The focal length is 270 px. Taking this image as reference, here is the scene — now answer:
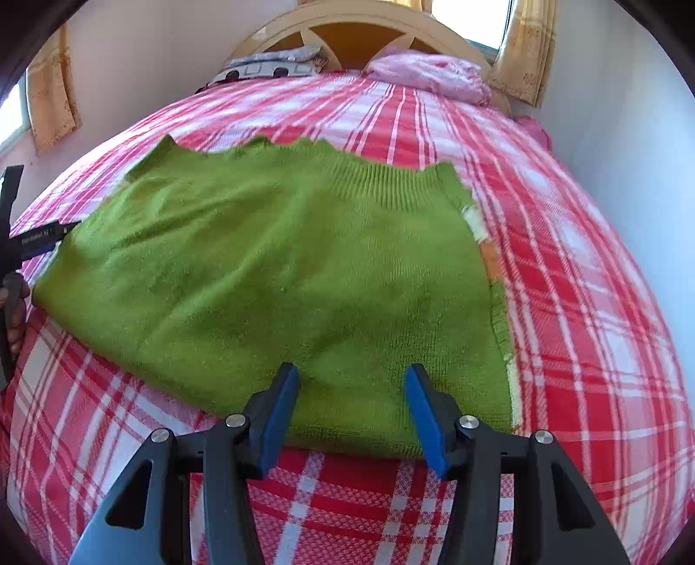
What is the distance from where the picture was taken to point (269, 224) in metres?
0.175

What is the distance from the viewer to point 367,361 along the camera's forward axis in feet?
0.403

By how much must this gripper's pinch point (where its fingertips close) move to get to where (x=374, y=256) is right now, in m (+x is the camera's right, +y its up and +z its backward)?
(0.014, 0.063, -0.031)

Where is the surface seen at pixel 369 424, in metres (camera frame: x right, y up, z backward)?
(0.008, -0.054, -0.106)

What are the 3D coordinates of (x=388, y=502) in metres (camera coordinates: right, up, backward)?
(0.017, -0.092, -0.094)

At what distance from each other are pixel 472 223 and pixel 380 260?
9.3cm

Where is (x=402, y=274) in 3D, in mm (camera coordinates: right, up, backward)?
(29, 14, -150)

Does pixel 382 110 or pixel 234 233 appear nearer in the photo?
pixel 234 233

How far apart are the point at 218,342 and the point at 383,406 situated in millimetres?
85

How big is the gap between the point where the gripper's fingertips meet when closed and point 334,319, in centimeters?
2.8

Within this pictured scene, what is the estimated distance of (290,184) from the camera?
0.712 feet

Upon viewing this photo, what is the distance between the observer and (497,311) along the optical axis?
0.140 metres

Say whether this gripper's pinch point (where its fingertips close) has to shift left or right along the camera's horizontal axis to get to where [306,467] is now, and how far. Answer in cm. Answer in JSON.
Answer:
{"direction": "left", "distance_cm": 2.1}

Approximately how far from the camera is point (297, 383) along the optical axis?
0.109m

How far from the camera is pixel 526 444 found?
0.062 metres

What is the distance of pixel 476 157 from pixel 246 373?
0.429 metres

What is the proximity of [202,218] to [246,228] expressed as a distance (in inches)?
1.48

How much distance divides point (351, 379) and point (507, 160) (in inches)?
19.23

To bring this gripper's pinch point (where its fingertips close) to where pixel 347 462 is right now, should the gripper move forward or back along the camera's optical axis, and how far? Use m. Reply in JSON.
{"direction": "back", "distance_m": 0.024}

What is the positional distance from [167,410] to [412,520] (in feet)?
0.435

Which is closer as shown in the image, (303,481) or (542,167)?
(303,481)

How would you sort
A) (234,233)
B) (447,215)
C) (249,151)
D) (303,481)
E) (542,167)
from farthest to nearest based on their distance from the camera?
(542,167), (249,151), (447,215), (234,233), (303,481)

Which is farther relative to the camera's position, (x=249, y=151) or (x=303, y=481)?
(x=249, y=151)

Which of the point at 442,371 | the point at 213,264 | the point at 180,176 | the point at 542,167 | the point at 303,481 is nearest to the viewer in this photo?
the point at 303,481

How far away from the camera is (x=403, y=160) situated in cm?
30.4

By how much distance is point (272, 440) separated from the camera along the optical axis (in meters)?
0.072

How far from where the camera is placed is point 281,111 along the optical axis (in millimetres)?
441
